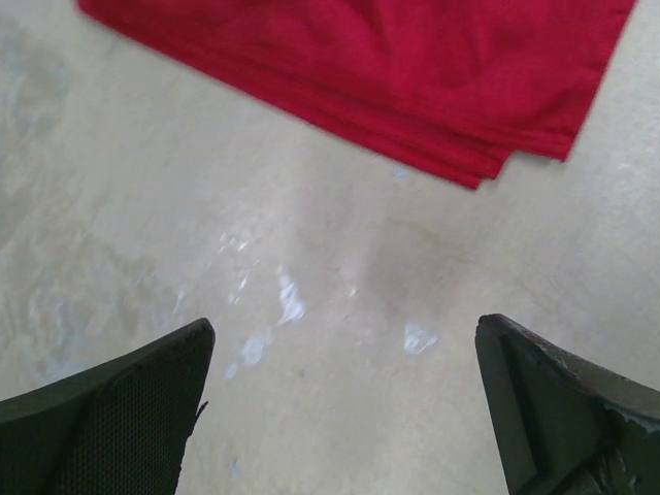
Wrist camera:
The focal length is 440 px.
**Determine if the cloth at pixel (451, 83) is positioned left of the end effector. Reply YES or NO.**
NO.

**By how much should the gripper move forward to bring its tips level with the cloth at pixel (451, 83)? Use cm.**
The forward distance from the fingertips along the approach axis to the cloth at pixel (451, 83) is 12.0 cm.

